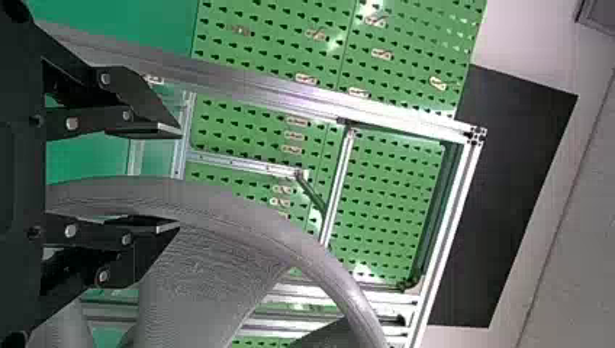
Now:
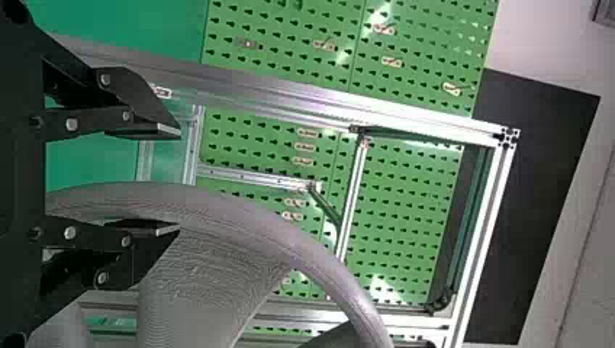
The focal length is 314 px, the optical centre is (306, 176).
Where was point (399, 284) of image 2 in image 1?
[381, 270]
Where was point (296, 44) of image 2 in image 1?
[288, 32]
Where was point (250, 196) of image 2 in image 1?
[238, 182]
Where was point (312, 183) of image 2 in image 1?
[300, 171]
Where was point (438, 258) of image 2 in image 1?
[418, 246]
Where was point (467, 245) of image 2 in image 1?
[437, 231]
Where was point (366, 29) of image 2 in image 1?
[357, 21]
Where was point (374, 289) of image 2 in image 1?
[357, 274]
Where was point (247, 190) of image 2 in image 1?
[235, 176]
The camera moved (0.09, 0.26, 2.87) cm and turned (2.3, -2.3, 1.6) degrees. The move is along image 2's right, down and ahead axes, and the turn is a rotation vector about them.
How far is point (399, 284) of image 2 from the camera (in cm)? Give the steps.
In image 1: (381, 270)
Lens distortion: small
Without the rotation = (381, 270) rotated by (-2.3, 2.3, -1.6) degrees = (398, 283)
Disparity in x = 398 - 399 = -1 px, too small to triangulate
Depth: about 124.7 cm
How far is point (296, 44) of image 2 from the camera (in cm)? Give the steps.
In image 1: (288, 32)
Lens distortion: small
Without the rotation = (288, 32) rotated by (-2.3, 2.3, -1.6) degrees = (297, 48)
Disparity in y = 48 - 44 = 4 px, too small to triangulate
Depth: about 104.3 cm
